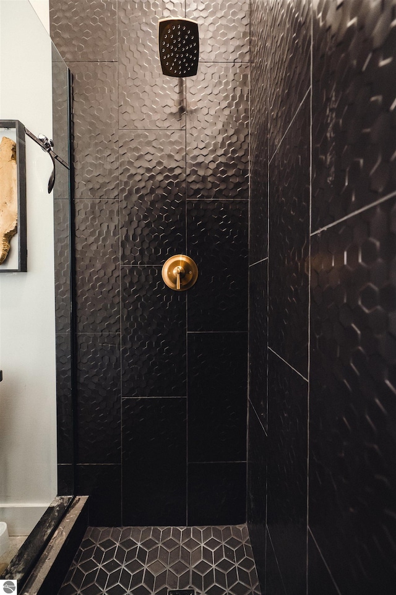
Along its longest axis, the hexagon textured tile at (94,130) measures 0.59 meters.
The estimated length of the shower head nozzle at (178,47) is 0.22 meters.
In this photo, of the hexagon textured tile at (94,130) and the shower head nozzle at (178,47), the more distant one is the hexagon textured tile.
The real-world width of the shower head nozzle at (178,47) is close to 0.15 meters.
